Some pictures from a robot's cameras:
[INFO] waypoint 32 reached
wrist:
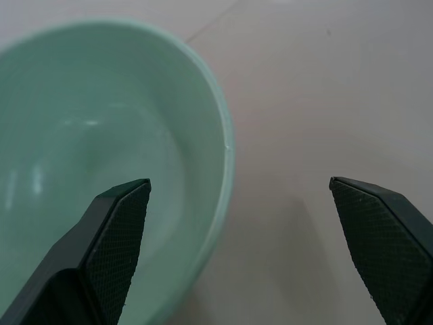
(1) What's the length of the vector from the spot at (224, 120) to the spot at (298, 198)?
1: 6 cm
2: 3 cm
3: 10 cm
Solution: 1
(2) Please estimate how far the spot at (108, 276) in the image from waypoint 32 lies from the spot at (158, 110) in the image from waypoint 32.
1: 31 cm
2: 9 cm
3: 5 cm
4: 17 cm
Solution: 2
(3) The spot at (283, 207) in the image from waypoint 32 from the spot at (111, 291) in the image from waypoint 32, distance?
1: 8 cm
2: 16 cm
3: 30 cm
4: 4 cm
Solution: 1
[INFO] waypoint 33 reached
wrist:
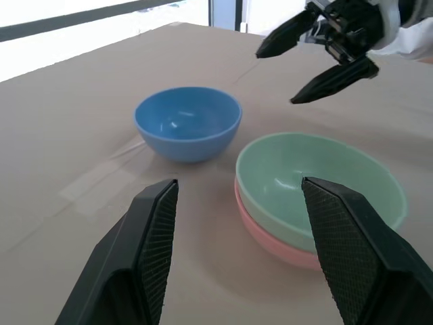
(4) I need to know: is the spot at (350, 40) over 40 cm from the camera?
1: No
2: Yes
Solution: 1
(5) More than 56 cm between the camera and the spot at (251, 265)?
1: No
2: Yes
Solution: 1
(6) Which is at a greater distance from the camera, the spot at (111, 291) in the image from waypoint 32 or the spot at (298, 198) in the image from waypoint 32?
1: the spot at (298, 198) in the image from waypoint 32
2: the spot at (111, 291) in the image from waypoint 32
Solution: 1
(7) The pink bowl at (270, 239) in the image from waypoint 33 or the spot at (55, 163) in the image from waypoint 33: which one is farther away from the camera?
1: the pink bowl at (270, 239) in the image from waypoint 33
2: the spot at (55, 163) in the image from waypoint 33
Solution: 2
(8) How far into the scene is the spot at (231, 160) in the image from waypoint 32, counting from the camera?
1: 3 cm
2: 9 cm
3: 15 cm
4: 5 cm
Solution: 2
